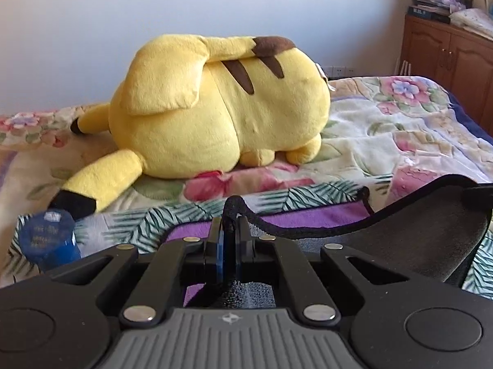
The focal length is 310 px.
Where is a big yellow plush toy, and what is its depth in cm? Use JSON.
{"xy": [196, 105], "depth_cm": 45.7}
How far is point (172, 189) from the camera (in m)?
0.466
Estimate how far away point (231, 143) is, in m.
0.493
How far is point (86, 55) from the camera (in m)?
1.330
